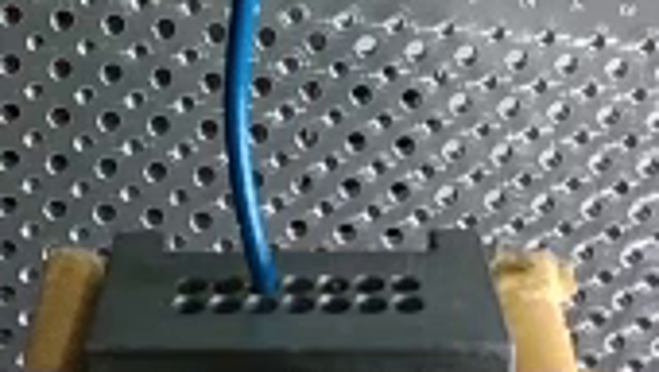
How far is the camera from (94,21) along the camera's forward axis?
44.9 cm

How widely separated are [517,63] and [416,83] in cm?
4.1

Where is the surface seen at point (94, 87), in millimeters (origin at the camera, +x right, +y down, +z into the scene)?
(-93, -39, 459)

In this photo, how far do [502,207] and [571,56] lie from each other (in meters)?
0.07

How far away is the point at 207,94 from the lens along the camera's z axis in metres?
0.46

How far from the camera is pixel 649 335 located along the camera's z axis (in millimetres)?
509

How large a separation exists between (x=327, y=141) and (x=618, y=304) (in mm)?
145

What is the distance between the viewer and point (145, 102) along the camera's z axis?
18.19 inches

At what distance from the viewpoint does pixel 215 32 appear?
0.46m

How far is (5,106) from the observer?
1.525 feet

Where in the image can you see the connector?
[296, 331]

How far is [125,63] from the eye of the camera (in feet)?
1.50

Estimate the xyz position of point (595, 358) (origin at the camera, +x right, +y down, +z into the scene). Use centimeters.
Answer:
(11.4, 7.4, 51.3)

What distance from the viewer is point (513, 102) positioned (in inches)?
18.57

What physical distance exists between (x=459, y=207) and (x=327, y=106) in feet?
0.23

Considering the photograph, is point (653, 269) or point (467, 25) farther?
point (653, 269)
